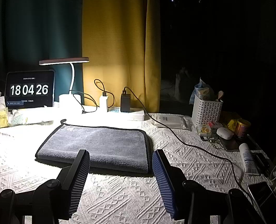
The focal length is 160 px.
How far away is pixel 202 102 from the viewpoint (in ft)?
1.855

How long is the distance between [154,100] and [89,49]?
1.146 ft

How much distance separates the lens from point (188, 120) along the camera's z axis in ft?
2.164

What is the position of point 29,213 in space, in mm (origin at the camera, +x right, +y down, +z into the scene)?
(-54, 54, 56)

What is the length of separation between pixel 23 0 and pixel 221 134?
3.370 feet

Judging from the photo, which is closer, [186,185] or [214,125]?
[186,185]

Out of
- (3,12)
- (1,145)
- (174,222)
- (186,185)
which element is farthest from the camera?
(3,12)

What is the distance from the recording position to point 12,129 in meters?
0.449

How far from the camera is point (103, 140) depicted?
468 millimetres

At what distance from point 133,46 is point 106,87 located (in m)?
0.210

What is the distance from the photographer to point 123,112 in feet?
2.098

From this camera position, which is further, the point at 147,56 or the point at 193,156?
the point at 147,56

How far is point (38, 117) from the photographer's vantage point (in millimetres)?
500

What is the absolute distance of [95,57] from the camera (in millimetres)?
614

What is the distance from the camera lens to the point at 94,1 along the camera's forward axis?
502 mm

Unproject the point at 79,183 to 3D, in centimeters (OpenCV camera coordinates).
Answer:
(-3.5, 4.4, 8.6)

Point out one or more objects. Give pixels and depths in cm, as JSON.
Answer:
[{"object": "white basket", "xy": [206, 109], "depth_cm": 57.5}]

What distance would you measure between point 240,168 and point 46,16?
92.5 cm
